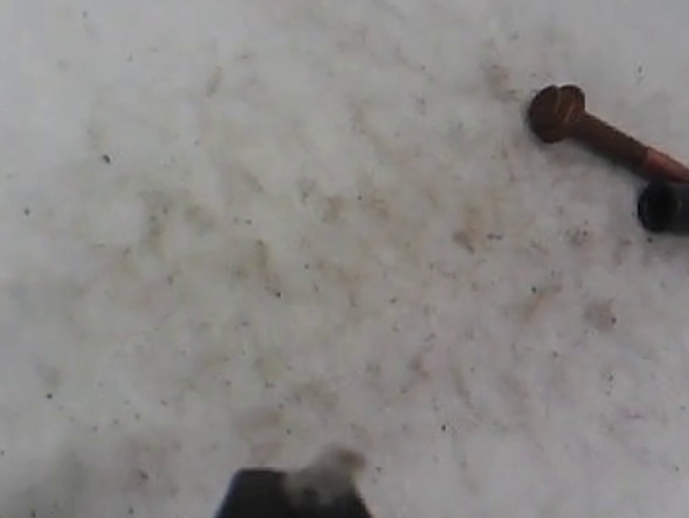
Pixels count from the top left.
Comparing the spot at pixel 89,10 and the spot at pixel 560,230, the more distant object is the spot at pixel 560,230.
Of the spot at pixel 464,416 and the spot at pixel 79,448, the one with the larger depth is the spot at pixel 464,416.
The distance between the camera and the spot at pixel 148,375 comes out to 23.7 cm.
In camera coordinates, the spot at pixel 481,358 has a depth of 29.5 cm.
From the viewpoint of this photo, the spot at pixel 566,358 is 31.3 cm away.
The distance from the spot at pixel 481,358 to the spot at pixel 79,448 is 12.7 cm.
